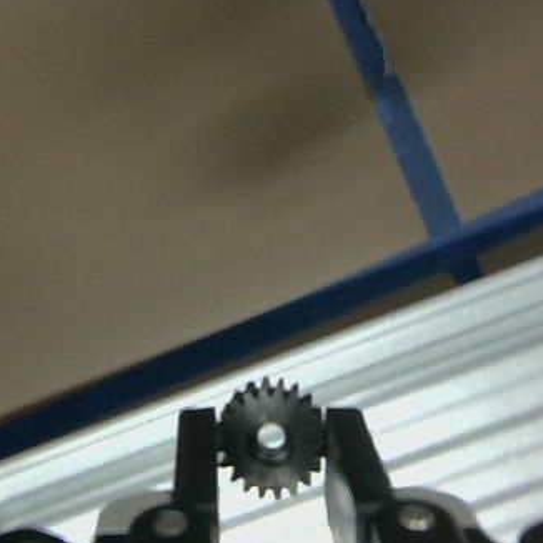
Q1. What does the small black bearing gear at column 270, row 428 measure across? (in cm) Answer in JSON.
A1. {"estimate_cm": 1.9}

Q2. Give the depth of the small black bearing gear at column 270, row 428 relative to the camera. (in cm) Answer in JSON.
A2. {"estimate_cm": 15.0}

